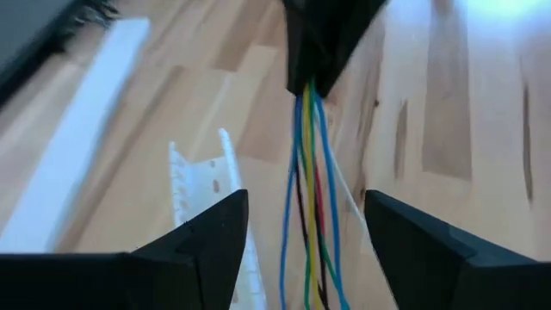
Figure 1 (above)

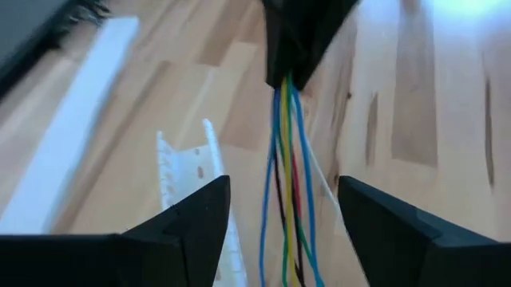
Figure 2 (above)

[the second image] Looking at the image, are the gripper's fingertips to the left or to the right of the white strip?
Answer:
right
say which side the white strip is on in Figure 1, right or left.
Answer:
left
